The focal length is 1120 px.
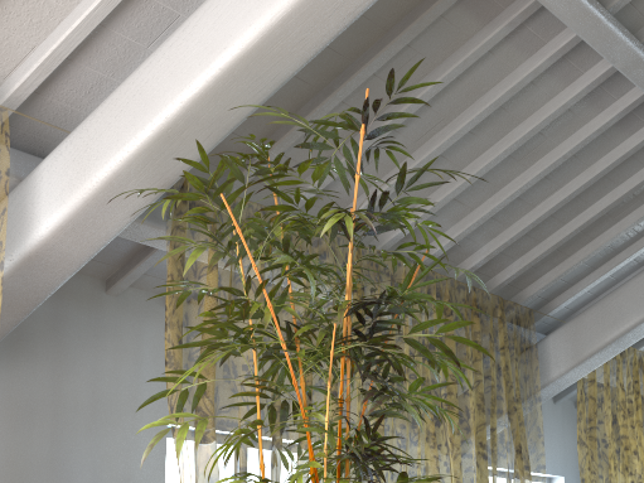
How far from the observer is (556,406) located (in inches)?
381

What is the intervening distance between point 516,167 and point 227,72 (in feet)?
9.06

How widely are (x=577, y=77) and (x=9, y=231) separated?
3.00 metres

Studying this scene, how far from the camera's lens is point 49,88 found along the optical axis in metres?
4.53

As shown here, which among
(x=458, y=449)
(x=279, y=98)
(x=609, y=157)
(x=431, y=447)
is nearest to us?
(x=279, y=98)

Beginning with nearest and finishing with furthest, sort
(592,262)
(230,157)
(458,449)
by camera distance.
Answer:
(230,157) → (592,262) → (458,449)

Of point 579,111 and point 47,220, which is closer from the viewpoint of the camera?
point 47,220

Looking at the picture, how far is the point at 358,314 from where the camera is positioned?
12.0 ft

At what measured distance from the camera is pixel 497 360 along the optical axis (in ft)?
39.1

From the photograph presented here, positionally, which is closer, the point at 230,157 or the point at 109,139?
the point at 230,157

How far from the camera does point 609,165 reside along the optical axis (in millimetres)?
6540

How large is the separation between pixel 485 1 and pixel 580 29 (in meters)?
0.44

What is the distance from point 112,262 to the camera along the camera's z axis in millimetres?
5653

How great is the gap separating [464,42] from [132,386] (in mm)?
2409

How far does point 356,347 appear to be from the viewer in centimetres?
372

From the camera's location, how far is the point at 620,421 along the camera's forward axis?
1726 centimetres

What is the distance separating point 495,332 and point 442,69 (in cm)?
658

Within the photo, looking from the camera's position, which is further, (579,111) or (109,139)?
(579,111)

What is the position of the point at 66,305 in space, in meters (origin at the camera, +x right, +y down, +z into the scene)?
(-1.25, 0.32, 5.53)

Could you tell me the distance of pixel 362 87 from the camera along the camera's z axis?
206 inches

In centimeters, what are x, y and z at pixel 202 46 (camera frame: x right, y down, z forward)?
(-42, -69, 399)

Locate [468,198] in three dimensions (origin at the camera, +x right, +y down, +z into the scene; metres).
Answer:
(0.84, -0.24, 6.39)

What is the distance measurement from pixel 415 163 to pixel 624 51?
1189mm
